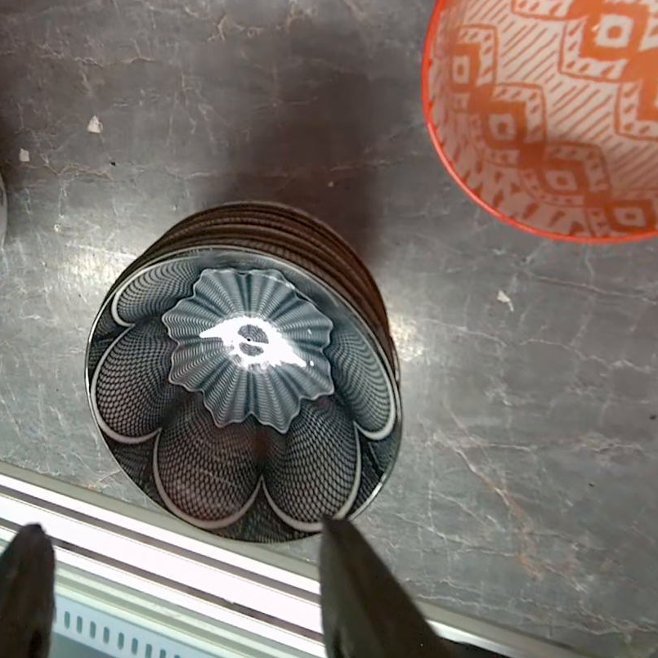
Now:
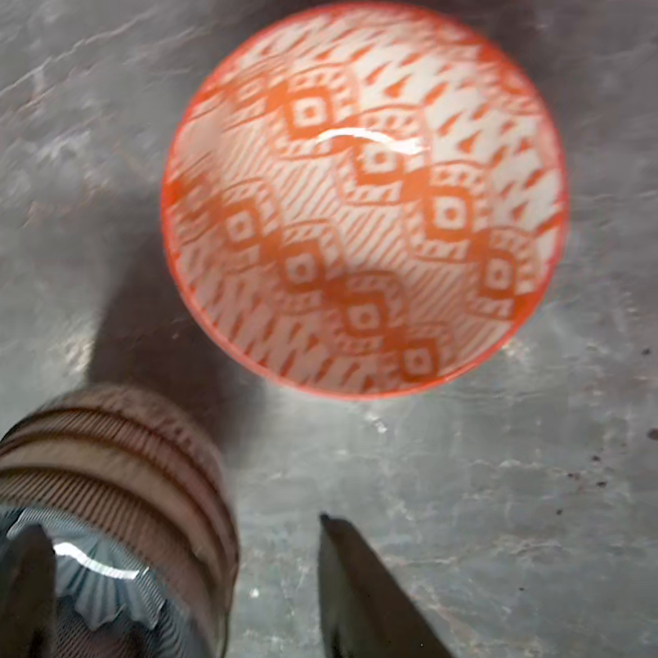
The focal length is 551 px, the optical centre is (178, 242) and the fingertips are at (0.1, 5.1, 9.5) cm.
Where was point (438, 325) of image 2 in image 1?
[651, 190]
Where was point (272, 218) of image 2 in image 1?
[488, 71]
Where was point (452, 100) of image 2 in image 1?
out of view
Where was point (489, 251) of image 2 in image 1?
out of view
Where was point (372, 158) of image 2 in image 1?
[606, 31]
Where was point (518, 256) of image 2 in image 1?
out of view
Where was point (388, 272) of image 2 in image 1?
[590, 145]
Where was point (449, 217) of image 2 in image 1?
out of view
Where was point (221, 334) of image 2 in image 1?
[444, 157]
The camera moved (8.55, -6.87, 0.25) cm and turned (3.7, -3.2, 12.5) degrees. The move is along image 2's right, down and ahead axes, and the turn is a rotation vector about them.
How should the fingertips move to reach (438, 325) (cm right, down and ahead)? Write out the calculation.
In image 1: (651, 190)
Lens distortion: small
Corrected for the turn = (651, 190) rotated by (-3.7, 3.2, -12.5) degrees = (682, 115)
Disparity in x = 682 - 438 = 244 px
Pixels from centre = 682 - 178 = 504 px
Depth = (focal length × move right - pixels from centre × move ahead) / disparity = (551 × 8.55 - 504 × 0.25) / 244 = (4711.05 - 126) / 244 = 4585.05 / 244 = 18.8 cm
Right of the camera = (x - centre x) × depth / focal length = (438 - 178) × 18.8 / 551 = 8.9 cm
Down from the camera = (y - centre y) × depth / focal length = (325 - 242) × 18.8 / 551 = 2.8 cm
From the fingertips = (right, down, depth) - fingertips = (8.9, 2.8, 18.8) - (0.1, 5.1, 9.5) = (8.8, -2.3, 9.3) cm
Would closing now pinch that exact spot? no
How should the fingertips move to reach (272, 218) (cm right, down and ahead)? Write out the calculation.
In image 1: (488, 71)
Lens distortion: small
Corrected for the turn = (488, 71) rotated by (-3.7, 3.2, -12.5) degrees = (481, 38)
Disparity in x = 481 - 272 = 209 px
Pixels from centre = 481 - 178 = 303 px
Depth = (focal length × move right - pixels from centre × move ahead) / disparity = (551 × 8.55 - 303 × 0.25) / 209 = (4711.05 - 75.75) / 209 = 4635.3 / 209 = 22.2 cm
Right of the camera = (x - centre x) × depth / focal length = (272 - 178) × 22.2 / 551 = 3.8 cm
Down from the camera = (y - centre y) × depth / focal length = (218 - 242) × 22.2 / 551 = -1.0 cm
From the fingertips = (right, down, depth) - fingertips = (3.8, -1.0, 22.2) - (0.1, 5.1, 9.5) = (3.7, -6.1, 12.7) cm
Would closing now pinch that exact spot? no
